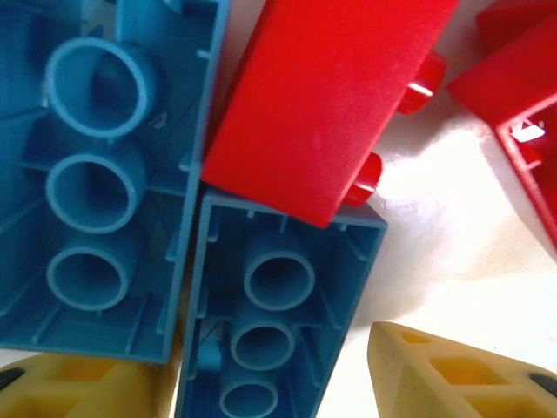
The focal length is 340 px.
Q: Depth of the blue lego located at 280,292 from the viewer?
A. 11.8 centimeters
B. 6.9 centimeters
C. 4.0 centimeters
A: B
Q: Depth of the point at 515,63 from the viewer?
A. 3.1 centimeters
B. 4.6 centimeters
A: B
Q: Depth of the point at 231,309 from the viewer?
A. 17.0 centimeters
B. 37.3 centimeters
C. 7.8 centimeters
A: C
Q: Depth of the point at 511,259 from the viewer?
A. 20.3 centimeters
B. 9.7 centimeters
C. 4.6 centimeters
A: B
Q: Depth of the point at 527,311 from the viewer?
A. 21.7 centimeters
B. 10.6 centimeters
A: B
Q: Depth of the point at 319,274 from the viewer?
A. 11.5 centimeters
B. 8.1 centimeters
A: B
